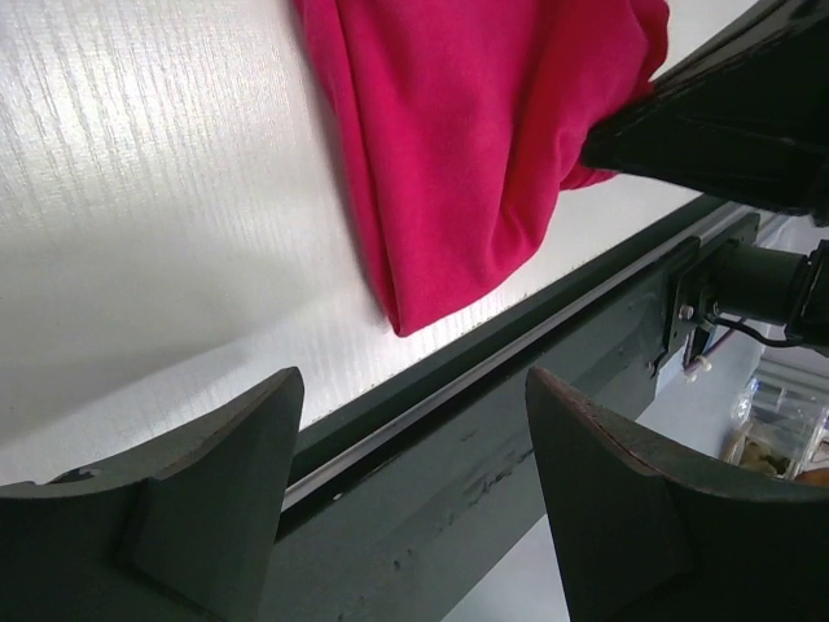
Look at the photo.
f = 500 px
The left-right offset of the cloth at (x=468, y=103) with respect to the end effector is 2.1 cm to the right.
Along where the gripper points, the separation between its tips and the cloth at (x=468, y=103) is 7.6 cm.
